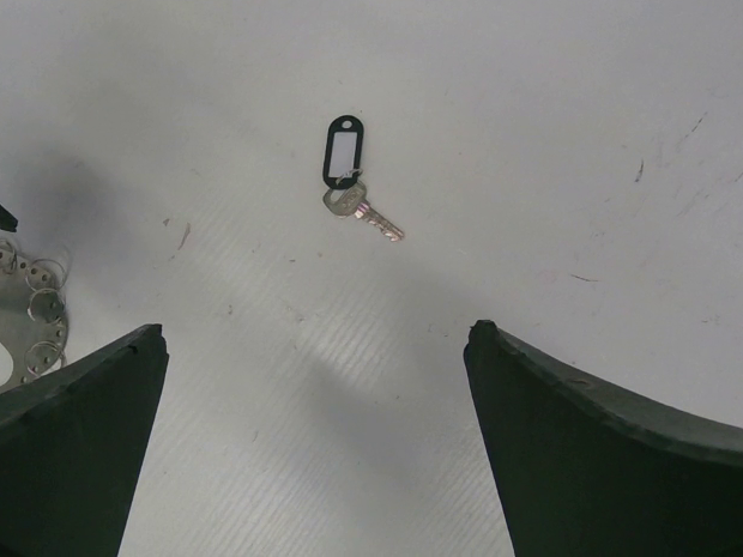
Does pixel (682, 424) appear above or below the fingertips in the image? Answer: Pixel (682, 424) appears below the fingertips in the image.
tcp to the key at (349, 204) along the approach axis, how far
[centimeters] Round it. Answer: 15 cm ahead.
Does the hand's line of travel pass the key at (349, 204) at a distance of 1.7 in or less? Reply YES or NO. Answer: NO
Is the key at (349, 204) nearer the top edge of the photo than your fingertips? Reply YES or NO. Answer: YES.
